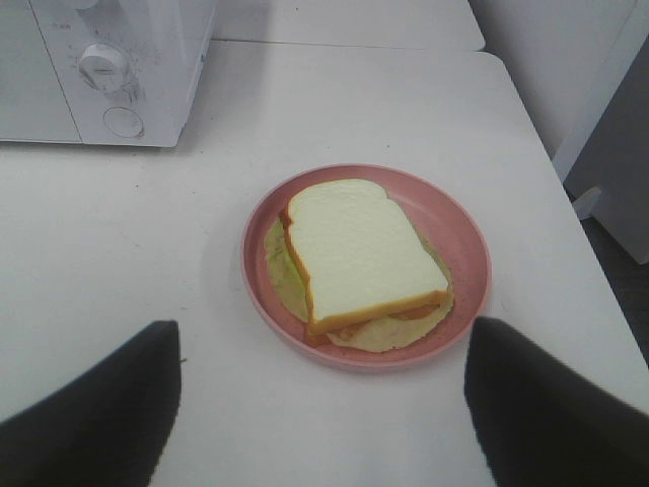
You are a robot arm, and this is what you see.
To be level with the round pink plate at x=460, y=237, the gripper must still advance 309 millimetres.
To reach the sandwich at x=361, y=253, the hand has to go right.
Seen from the wrist camera, the round pink plate at x=460, y=237 is offset from the fingertips by 127 millimetres to the right.
The fingertips would draw level with the sandwich at x=361, y=253 after a forward move of 254 millimetres.
